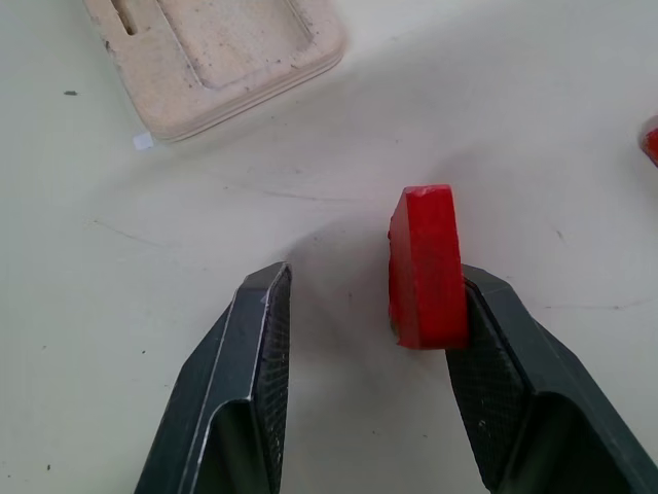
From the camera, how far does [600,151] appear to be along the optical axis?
10.7 centimetres

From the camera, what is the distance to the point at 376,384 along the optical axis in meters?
0.092

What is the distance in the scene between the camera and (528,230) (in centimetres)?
10.1

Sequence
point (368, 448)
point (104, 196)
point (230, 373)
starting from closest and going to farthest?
point (230, 373) < point (368, 448) < point (104, 196)

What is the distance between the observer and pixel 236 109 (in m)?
0.112

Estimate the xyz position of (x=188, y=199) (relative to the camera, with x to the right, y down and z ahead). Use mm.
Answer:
(-36, -13, 108)

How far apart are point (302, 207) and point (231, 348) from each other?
0.049 metres

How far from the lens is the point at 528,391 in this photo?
0.059 m

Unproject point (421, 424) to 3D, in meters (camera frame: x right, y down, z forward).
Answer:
(0.021, 0.038, 0.087)

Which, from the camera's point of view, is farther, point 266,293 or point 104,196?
point 104,196

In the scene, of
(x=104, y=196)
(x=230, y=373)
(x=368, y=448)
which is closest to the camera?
(x=230, y=373)

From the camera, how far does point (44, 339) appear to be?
10.2cm

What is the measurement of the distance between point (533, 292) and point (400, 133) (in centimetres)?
5.2

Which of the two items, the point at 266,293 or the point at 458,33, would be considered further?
the point at 458,33

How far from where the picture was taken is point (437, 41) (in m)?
0.115

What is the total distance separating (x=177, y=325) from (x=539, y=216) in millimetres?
95

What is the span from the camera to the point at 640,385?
0.094 m

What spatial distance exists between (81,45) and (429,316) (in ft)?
0.408

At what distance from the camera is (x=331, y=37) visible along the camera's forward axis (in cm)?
11.4

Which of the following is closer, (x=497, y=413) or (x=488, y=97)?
(x=497, y=413)

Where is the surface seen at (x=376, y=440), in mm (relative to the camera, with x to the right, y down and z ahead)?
(11, 42, 87)

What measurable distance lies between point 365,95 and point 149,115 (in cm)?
5.9

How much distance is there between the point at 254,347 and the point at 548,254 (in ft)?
0.249
